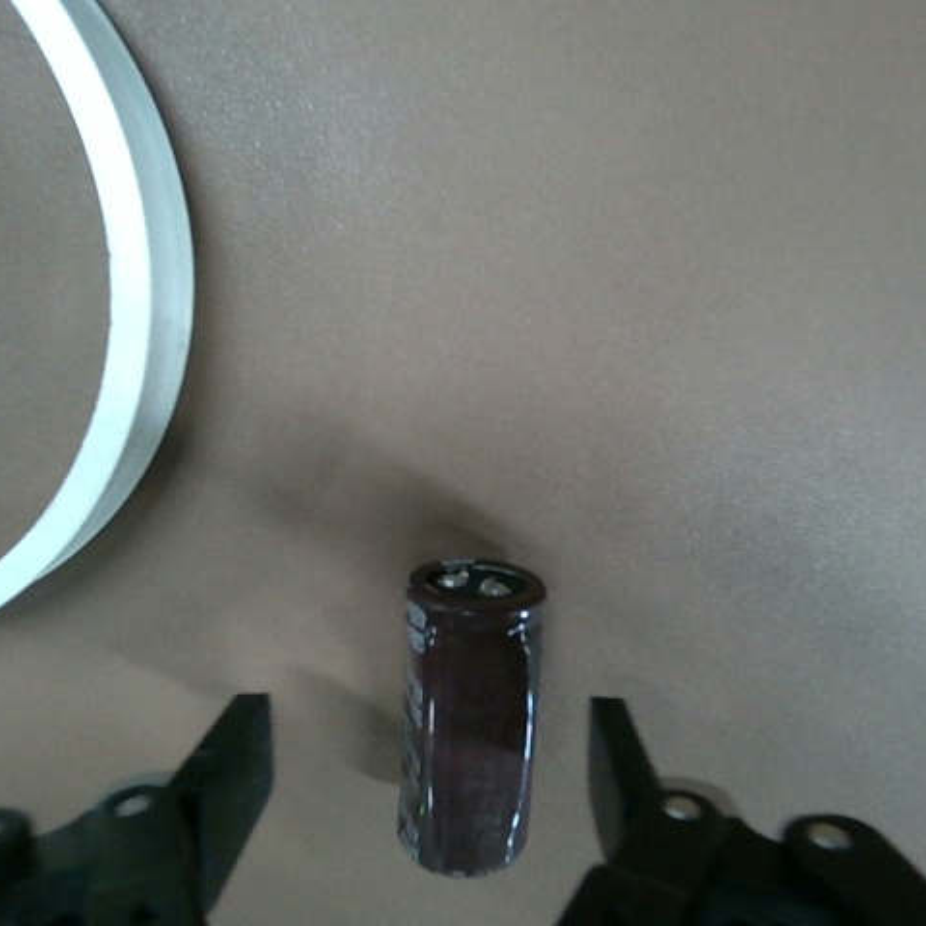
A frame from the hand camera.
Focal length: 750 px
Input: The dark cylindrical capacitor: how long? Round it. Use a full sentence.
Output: The longest measurement of the dark cylindrical capacitor is around 7 cm.
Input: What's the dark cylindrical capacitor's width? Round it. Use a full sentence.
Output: The true width of the dark cylindrical capacitor is 3 cm.
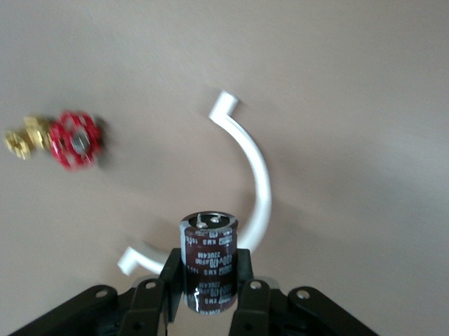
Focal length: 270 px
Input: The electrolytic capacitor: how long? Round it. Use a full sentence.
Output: The longest measurement of the electrolytic capacitor is around 5 cm.
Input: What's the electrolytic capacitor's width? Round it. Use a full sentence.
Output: The true width of the electrolytic capacitor is 3 cm.
